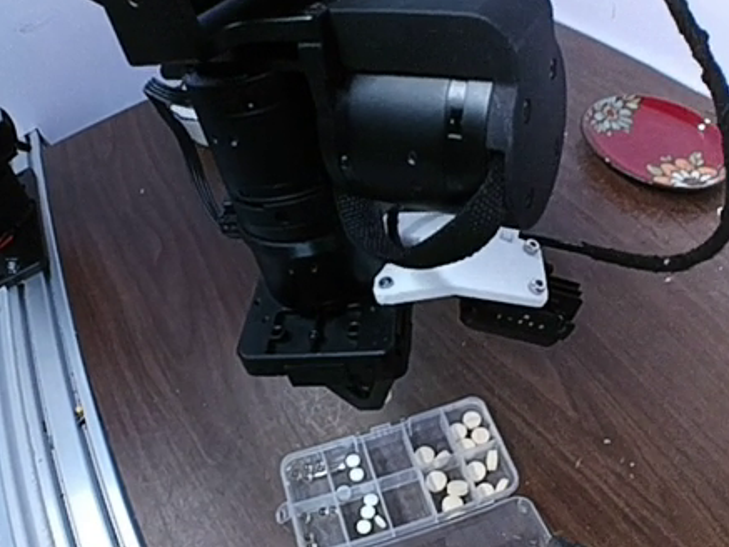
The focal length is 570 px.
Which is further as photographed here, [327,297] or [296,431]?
[296,431]

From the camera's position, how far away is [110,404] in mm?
371

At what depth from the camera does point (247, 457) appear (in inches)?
13.25

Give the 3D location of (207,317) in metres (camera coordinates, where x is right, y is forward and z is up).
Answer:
(-0.119, 0.418, -0.034)

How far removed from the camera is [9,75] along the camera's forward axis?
61.1 centimetres

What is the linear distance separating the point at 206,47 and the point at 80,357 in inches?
13.31

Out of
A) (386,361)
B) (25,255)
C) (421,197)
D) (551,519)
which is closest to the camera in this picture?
(421,197)

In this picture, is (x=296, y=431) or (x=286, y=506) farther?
(x=296, y=431)

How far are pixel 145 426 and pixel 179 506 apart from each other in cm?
6.7

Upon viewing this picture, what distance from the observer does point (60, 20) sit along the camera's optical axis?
611 millimetres

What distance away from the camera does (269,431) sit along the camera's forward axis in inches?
13.74

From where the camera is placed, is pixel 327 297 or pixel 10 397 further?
pixel 10 397

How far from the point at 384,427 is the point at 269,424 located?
75 millimetres

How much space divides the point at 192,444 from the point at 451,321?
0.640 ft

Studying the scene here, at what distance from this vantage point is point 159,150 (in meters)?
0.590

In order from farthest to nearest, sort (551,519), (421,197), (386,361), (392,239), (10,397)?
(10,397), (551,519), (386,361), (392,239), (421,197)

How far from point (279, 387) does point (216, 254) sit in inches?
5.85

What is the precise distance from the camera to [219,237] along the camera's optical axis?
1.570 feet

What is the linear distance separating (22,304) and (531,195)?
46.8 centimetres

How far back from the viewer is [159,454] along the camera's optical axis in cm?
34.2

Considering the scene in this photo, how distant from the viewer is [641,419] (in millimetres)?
324

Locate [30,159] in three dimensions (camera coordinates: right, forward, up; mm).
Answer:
(-423, 624, 147)

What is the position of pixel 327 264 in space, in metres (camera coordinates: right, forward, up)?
(-0.014, 0.214, 0.003)
